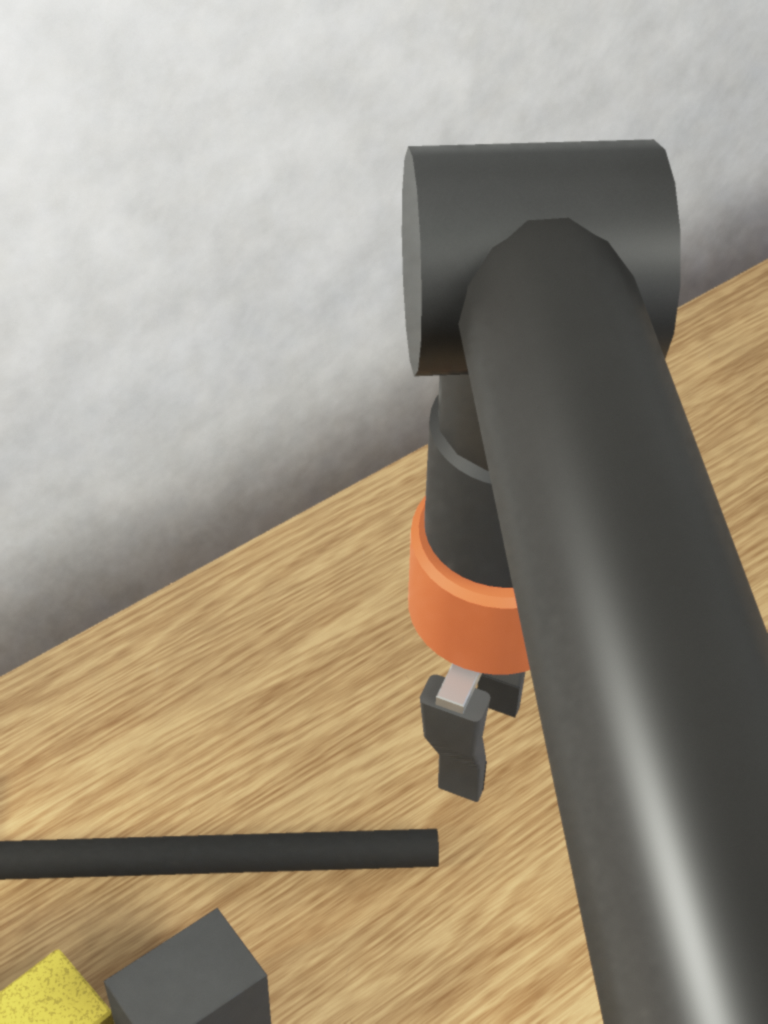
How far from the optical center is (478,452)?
527 millimetres

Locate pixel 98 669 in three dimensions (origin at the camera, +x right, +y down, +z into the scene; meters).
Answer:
(-0.207, 0.114, 1.173)

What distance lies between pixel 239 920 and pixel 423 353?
66.0 centimetres

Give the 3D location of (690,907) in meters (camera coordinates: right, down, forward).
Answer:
(0.053, 0.069, 0.281)

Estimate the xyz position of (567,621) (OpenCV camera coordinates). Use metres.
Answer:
(0.039, 0.023, 0.346)

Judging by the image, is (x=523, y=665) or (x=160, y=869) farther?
(x=160, y=869)

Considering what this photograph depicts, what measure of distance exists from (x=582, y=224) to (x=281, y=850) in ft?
2.220

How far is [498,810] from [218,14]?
60.2cm

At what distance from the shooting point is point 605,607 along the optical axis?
13.40 inches

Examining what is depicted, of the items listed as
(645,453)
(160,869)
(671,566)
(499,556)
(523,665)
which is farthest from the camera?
(160,869)

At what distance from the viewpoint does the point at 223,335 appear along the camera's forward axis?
1400mm

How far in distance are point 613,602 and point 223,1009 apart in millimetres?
653

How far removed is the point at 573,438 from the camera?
1.258ft

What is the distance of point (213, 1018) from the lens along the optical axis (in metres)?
0.920

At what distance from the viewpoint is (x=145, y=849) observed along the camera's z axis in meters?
1.050

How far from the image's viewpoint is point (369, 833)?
1.063 metres

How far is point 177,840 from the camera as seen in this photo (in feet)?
3.464

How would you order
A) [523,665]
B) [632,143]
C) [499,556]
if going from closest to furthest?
1. [632,143]
2. [499,556]
3. [523,665]

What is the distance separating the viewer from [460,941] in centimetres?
104.0

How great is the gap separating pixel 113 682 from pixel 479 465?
68.7 cm

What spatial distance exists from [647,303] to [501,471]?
0.095 meters

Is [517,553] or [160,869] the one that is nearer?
[517,553]
